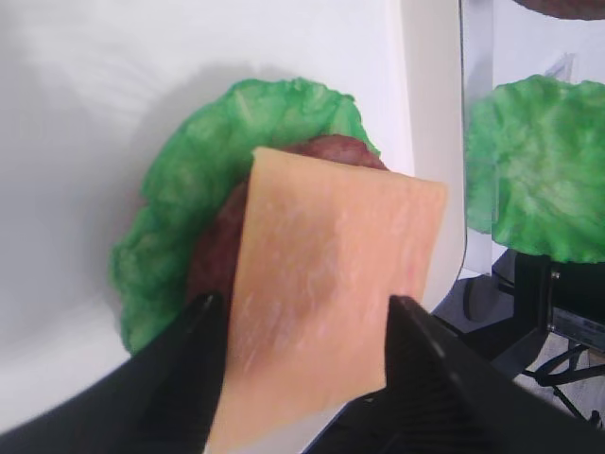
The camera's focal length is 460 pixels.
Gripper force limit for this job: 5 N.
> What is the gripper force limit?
5 N
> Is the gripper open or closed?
Partly open
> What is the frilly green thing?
A lettuce leaf
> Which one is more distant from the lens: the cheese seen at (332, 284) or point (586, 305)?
point (586, 305)
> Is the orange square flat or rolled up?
The orange square is mostly flat and not rolled up.
